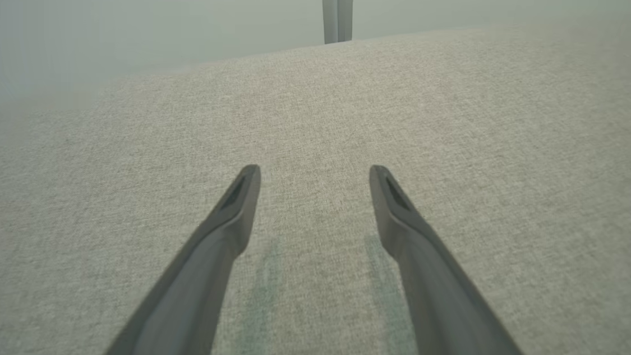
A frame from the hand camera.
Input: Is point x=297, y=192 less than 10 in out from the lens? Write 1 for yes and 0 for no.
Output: 1
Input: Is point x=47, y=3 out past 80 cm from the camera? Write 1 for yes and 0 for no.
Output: 0
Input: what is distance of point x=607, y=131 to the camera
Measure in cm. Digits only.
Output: 17.3
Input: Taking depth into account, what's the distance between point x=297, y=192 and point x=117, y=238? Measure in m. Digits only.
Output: 0.092
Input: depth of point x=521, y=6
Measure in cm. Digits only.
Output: 60.5
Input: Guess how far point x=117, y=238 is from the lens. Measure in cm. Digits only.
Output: 13.2
